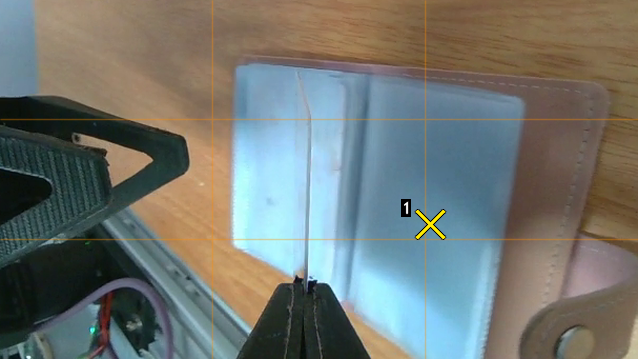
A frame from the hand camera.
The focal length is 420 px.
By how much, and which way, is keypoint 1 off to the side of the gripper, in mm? Right 40 millimeters.
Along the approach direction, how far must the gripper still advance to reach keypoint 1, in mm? 38 millimeters.
